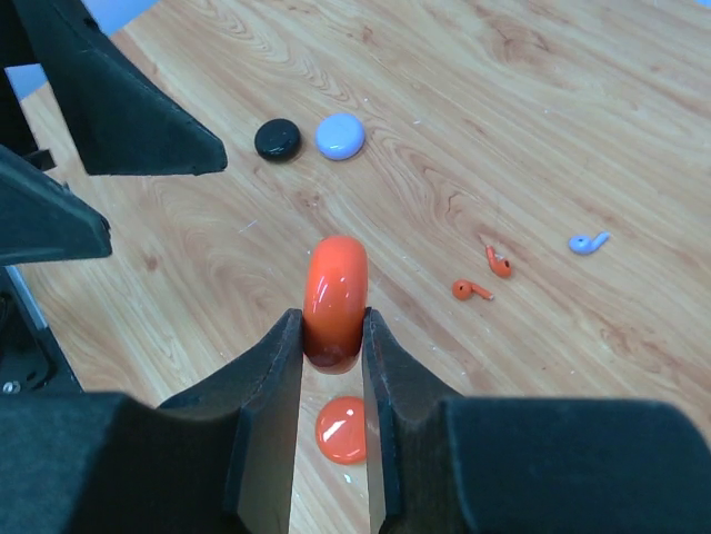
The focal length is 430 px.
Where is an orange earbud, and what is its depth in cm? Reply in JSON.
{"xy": [500, 264], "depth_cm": 36.0}
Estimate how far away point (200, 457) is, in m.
0.051
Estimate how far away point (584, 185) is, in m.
0.385
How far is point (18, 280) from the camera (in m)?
0.446
